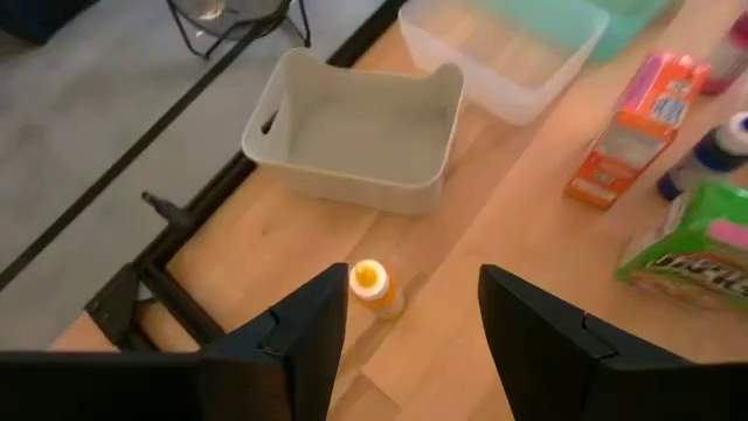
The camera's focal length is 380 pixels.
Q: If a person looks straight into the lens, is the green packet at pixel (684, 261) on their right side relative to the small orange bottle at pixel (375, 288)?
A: No.
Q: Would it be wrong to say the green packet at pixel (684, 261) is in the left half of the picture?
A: Yes.
